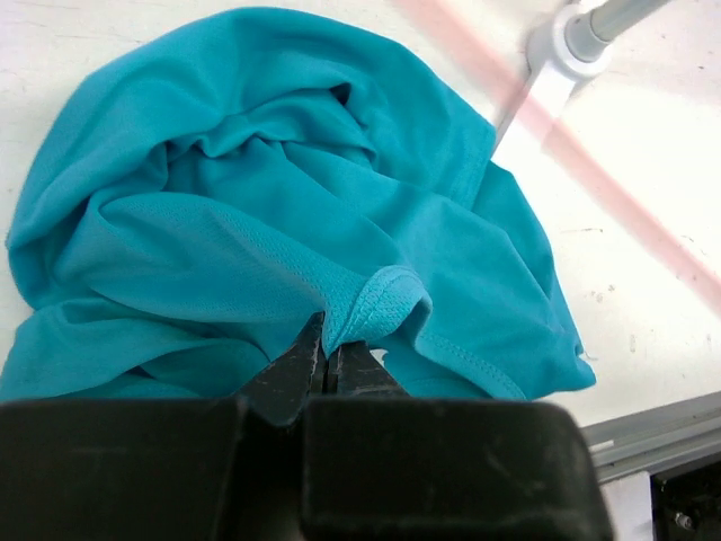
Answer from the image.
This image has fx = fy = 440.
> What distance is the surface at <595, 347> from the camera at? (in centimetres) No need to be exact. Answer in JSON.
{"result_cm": 36}
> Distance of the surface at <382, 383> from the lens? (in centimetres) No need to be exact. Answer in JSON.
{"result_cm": 9}
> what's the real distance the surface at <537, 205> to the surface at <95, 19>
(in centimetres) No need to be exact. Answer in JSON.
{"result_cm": 32}
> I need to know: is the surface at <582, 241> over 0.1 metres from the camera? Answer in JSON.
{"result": true}
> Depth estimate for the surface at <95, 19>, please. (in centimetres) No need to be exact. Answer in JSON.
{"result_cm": 25}
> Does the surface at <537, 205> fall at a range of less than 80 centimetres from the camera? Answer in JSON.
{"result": true}
